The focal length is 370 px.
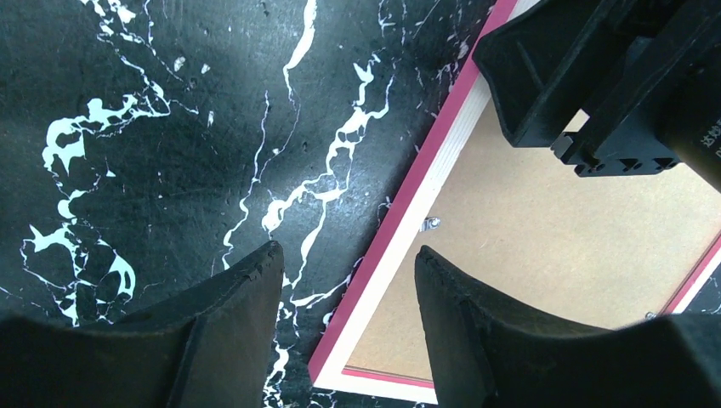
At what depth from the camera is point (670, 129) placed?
0.387ft

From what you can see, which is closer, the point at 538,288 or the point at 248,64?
the point at 248,64

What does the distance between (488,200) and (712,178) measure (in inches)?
5.30

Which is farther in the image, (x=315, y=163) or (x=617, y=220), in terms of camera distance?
(x=617, y=220)

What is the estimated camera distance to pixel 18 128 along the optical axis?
0.165m

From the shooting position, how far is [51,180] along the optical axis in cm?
17.6

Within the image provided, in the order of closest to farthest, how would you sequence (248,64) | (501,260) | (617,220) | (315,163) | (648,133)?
(648,133), (248,64), (315,163), (501,260), (617,220)

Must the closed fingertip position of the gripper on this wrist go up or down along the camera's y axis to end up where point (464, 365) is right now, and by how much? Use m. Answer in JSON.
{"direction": "down", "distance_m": 0.019}

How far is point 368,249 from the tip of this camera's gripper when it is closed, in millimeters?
94

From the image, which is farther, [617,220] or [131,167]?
[617,220]

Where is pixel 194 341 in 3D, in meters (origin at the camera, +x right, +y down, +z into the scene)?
(-0.029, 0.024, 0.066)

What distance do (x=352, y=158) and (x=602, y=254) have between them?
22.9cm

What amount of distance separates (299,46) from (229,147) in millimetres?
64

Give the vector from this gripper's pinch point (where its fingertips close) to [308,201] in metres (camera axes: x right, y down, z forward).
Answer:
(-0.025, -0.022, 0.069)

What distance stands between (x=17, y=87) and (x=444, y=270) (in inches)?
7.70

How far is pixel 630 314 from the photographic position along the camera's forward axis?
0.341 metres

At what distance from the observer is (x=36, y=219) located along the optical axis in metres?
0.180

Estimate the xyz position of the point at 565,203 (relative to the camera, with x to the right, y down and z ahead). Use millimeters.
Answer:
(154, -3, 265)

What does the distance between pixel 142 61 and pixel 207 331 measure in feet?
0.497

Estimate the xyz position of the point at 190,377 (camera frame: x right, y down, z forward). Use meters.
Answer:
(-0.029, 0.030, 0.065)

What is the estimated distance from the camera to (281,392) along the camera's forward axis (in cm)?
26.5

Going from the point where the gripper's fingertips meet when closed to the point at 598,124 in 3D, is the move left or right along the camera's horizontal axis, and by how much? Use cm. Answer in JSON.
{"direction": "right", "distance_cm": 8.6}

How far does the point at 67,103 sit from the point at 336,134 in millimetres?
129

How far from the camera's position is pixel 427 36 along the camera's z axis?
20.5 cm

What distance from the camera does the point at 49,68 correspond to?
6.32 inches

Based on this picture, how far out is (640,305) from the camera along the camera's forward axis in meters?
0.340

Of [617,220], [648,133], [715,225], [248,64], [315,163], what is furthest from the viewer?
[715,225]
